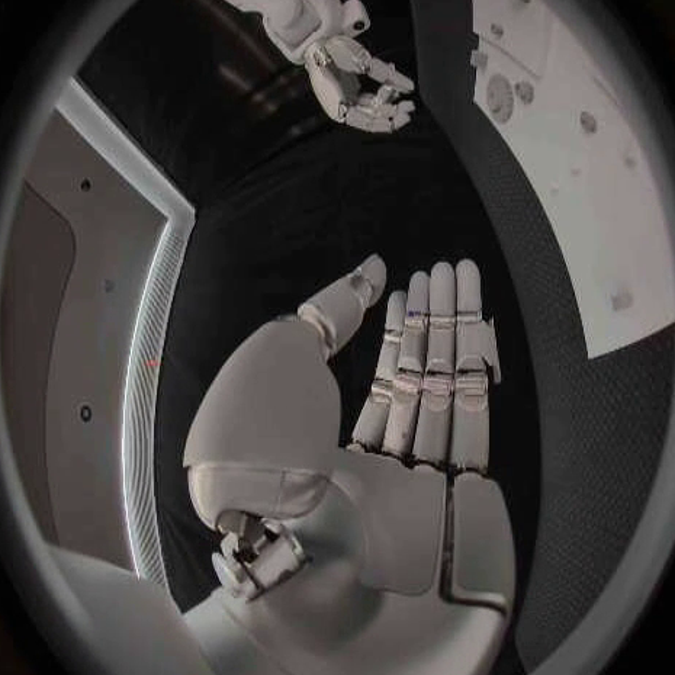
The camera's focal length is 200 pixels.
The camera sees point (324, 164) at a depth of 0.92 m.
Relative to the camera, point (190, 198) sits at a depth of 1.24 m.
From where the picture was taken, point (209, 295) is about 0.98 m away.
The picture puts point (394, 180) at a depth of 0.73 m.
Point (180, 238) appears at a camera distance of 1.22 m.
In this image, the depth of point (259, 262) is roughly 0.89 m.
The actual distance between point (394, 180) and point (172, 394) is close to 1.45 m.
